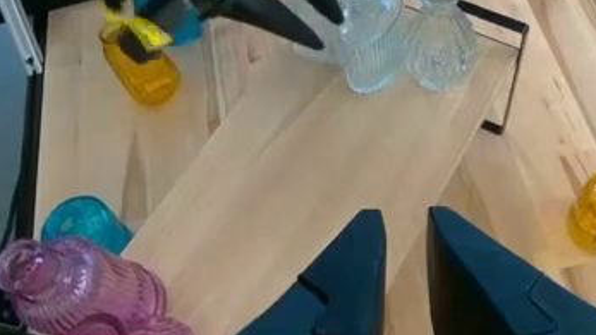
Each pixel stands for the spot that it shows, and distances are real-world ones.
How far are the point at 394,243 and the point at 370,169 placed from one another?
0.064m

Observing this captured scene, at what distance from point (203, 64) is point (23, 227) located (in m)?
0.281

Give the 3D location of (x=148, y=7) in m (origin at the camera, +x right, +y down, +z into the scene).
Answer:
(-0.078, -0.085, 0.299)

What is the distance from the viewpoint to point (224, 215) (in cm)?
45.8

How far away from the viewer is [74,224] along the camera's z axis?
0.556m

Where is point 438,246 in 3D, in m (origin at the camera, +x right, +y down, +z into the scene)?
(0.023, 0.012, 0.088)

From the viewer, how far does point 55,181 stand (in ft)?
2.257

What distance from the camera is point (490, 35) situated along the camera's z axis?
1.499 feet

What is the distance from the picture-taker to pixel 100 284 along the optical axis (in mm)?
352

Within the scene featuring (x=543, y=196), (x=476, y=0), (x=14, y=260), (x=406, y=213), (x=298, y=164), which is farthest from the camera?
(x=476, y=0)

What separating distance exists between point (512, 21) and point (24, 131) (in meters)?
0.599

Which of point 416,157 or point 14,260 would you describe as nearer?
point 14,260

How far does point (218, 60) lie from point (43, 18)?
28.2 cm

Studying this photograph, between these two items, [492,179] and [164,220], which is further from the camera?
[492,179]

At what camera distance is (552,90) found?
60.0cm

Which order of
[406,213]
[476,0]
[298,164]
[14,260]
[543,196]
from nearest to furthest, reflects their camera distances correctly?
[14,260] → [406,213] → [298,164] → [543,196] → [476,0]

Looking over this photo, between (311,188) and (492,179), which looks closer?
(311,188)

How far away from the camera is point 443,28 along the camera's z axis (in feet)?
1.310

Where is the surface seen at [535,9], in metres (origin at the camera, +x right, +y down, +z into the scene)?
(0.291, -0.194, 0.648)

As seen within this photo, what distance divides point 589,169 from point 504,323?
56.6 cm

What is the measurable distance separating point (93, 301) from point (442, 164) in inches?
10.40

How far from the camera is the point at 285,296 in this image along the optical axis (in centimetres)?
7.1

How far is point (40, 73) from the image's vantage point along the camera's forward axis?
0.767 m
